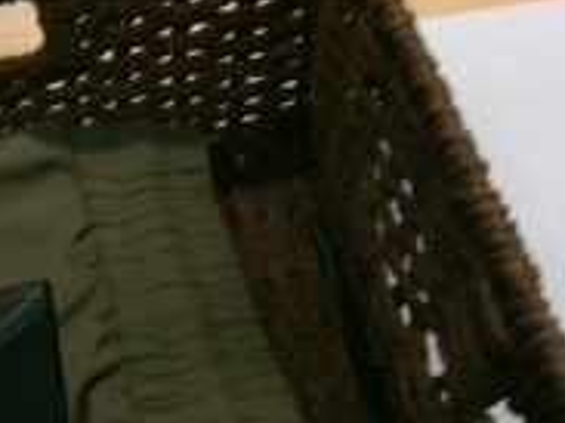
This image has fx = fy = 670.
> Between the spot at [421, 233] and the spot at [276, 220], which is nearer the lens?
the spot at [421, 233]
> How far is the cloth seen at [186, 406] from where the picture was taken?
Its depth is about 21.2 cm.
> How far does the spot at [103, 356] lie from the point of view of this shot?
It's 21.6 cm away.
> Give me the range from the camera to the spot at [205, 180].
Estimated at 26.1 cm.
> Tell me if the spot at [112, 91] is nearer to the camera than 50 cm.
Yes
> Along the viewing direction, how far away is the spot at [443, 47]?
33.8 cm or so.
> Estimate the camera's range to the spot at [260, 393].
Estimated at 21.7 cm.
